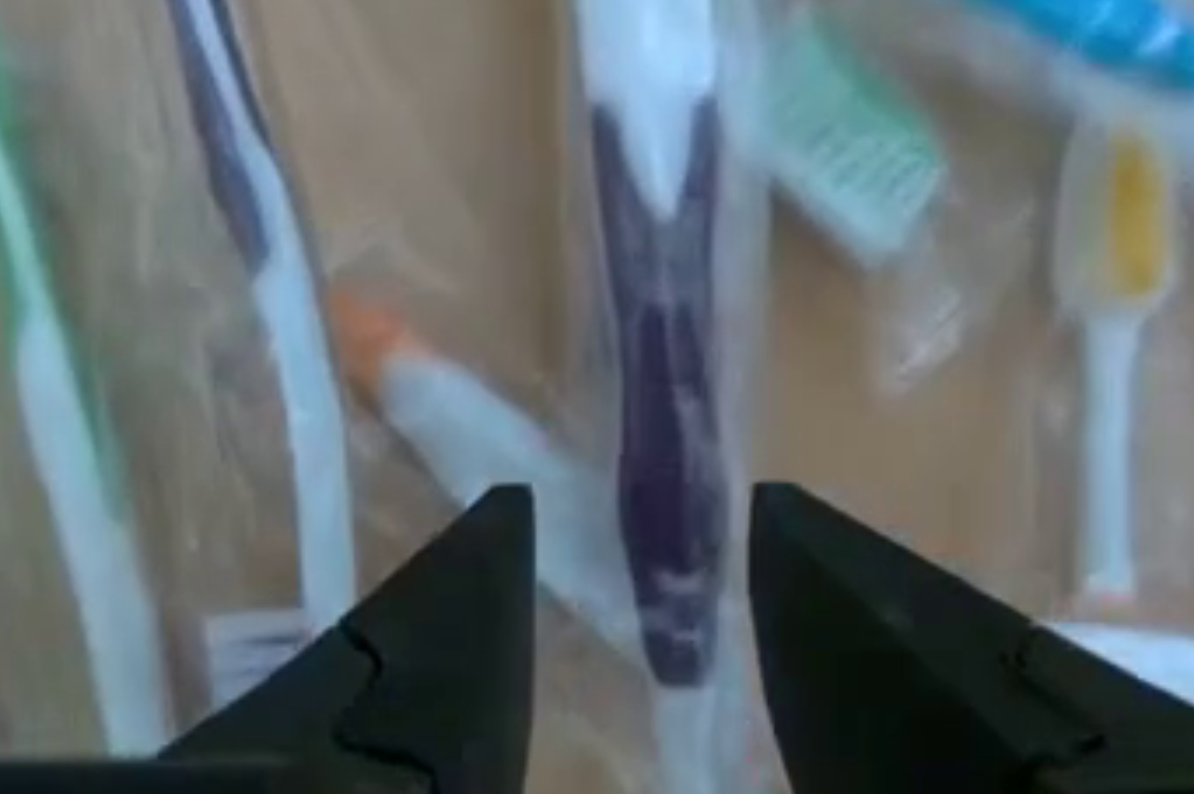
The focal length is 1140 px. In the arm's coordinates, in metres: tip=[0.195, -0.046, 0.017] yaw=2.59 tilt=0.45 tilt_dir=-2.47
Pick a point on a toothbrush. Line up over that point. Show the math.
Toothbrush: at (68, 428)
Spot straight below the gripper: (606, 514)
Offset right in the image ≈ -0.056 m
Offset up in the image ≈ 0.009 m
Image right, in the arm's axes = (cos(yaw), sin(yaw)) = (cos(2.59), sin(2.59)) = (-0.852, 0.524)
Image up, in the arm's axes = (-sin(yaw), cos(yaw)) = (-0.524, -0.852)
Move = offset right × image right + offset up × image up = -0.056 × (-0.852, 0.524) + 0.009 × (-0.524, -0.852) = (0.043, -0.037) m
Target = tip + move = (0.195, -0.046) + (0.043, -0.037) = (0.238, -0.083) m
Distance to move = √(0.043² + (-0.037)²) = 0.057 m
Lined up before moving (within 0.02 m)? 0.057 ≥ 0.02, so no
